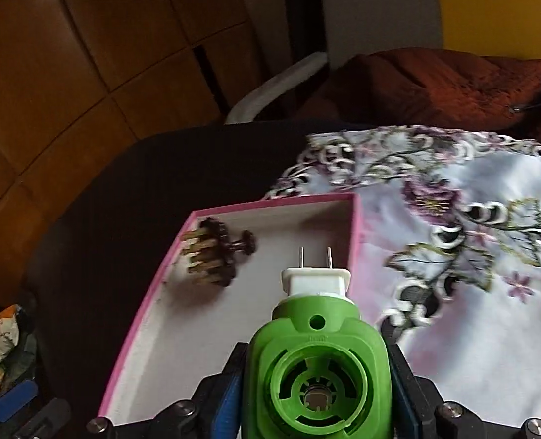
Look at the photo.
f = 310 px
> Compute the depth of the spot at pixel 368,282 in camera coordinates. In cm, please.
~22.7 cm
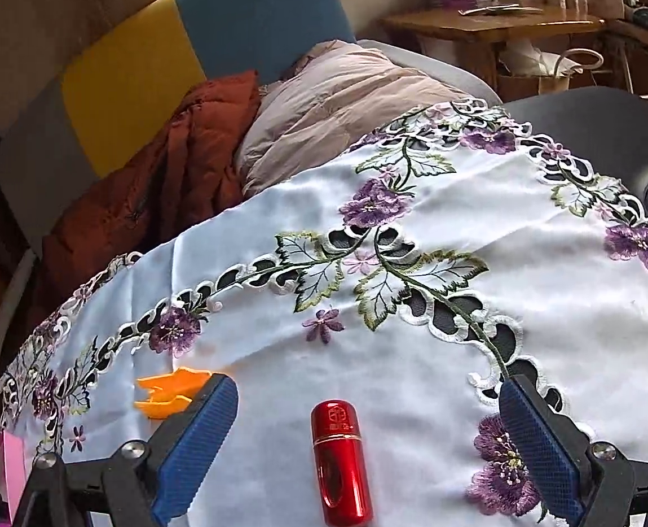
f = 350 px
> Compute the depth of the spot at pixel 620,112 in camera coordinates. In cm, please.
~29.7 cm
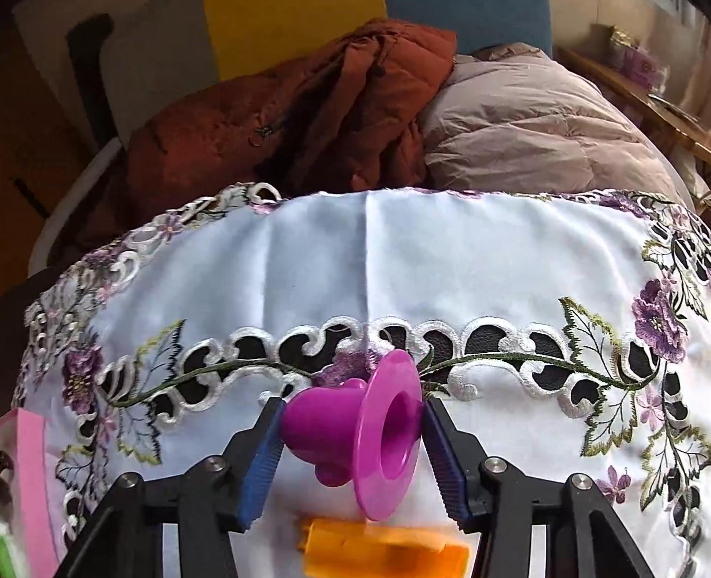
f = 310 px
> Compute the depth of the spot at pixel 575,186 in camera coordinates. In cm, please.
~24.7 cm
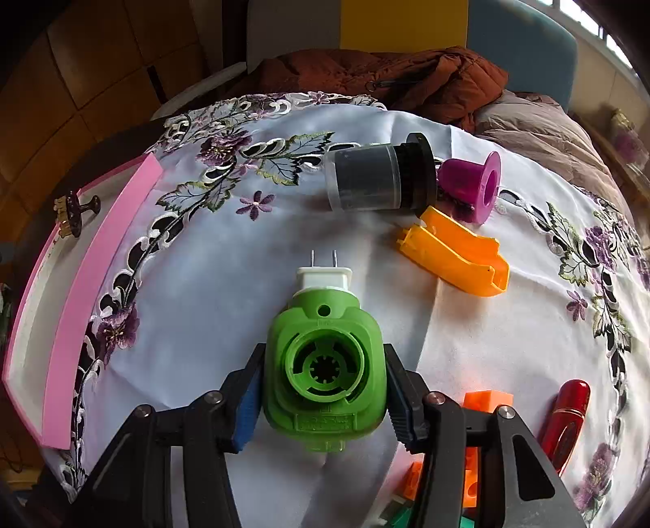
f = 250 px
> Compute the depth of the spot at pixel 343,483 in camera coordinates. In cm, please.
~9.1 cm
